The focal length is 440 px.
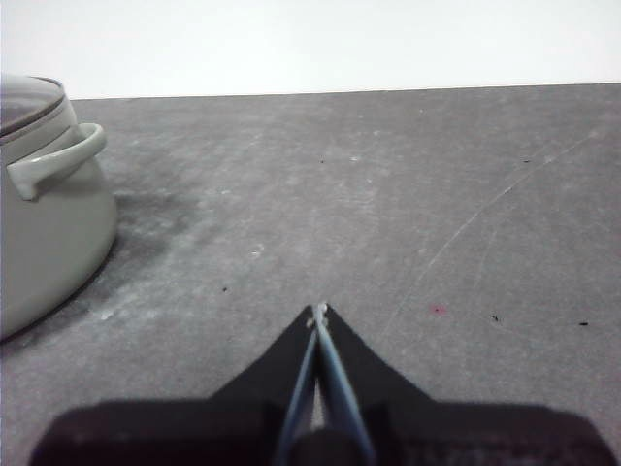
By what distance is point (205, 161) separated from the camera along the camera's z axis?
560mm

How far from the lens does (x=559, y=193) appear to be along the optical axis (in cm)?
41.8

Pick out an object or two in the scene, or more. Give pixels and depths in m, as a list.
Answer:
- pot [44,214]: 0.293 m

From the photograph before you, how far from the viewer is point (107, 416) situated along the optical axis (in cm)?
5.4

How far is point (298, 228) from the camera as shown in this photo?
0.407m

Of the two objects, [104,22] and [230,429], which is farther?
[104,22]

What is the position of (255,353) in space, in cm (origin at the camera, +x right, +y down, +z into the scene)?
(-4.1, 7.9, 28.4)

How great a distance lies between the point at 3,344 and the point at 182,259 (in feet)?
0.454

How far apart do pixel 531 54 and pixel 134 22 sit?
667 mm

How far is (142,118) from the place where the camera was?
737 millimetres

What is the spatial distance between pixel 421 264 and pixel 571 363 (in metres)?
0.122

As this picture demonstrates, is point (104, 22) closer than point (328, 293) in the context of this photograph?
No

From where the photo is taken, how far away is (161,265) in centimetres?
37.6

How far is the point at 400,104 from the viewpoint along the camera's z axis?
69.0cm

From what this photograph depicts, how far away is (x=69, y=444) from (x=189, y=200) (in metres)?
0.440

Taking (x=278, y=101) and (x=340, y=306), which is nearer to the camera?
(x=340, y=306)

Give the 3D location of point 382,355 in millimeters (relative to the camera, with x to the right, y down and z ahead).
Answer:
(40, 78, 274)

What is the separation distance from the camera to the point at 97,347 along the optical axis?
0.301 m
